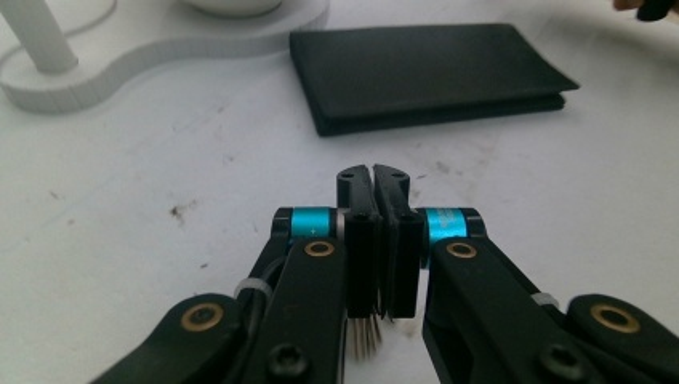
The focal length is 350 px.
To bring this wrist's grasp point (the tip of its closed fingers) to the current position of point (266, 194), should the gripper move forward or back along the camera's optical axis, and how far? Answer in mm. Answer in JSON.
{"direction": "forward", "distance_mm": 64}

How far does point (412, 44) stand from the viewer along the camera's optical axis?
24.8cm

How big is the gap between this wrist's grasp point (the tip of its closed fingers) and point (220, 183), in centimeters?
9.7

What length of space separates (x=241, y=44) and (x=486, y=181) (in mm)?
185

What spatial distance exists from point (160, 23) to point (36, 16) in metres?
0.072

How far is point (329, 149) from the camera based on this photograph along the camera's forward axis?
7.96 inches

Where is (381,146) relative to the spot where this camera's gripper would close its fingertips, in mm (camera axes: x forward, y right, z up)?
(96, 16, 35)

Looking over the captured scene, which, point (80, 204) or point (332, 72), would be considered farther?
point (332, 72)

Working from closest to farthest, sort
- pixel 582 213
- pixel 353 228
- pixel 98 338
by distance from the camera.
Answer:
pixel 353 228 < pixel 98 338 < pixel 582 213

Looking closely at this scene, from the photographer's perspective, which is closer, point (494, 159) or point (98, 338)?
point (98, 338)

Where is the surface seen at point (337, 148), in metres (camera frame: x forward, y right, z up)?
(0.204, -0.002, 0.026)

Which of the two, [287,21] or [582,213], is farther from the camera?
[287,21]

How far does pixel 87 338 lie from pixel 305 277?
11.4 centimetres

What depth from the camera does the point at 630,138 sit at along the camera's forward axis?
0.246 metres

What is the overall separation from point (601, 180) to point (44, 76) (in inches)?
13.18

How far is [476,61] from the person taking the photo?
24.5 cm

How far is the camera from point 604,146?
0.776 ft

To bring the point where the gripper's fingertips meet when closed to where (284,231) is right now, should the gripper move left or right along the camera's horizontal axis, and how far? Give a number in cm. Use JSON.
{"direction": "left", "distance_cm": 2.4}

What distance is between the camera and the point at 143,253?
5.94 inches

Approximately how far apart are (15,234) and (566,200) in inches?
10.92

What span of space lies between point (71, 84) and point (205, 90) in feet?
0.229

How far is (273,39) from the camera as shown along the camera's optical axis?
0.811ft

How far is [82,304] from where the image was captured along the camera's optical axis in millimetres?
135

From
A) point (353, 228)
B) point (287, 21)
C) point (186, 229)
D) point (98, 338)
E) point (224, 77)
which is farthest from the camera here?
point (287, 21)

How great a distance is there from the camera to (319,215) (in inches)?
3.64

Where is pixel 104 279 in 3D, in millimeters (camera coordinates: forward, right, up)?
(142, -97, -36)

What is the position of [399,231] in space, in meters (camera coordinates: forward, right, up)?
(0.082, 0.014, -0.009)
